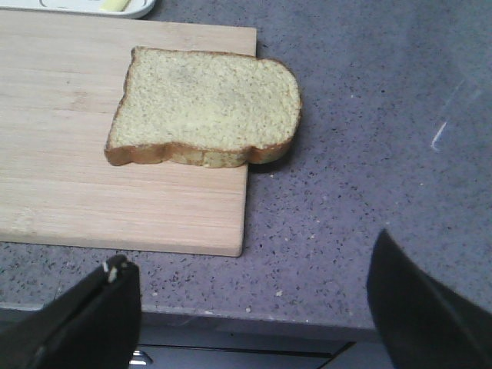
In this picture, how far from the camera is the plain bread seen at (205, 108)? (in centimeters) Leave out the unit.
29.3
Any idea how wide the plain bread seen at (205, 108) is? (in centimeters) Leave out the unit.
13.9
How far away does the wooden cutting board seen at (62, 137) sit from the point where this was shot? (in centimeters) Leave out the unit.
29.2
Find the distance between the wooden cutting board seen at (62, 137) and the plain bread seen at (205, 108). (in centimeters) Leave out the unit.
11.2
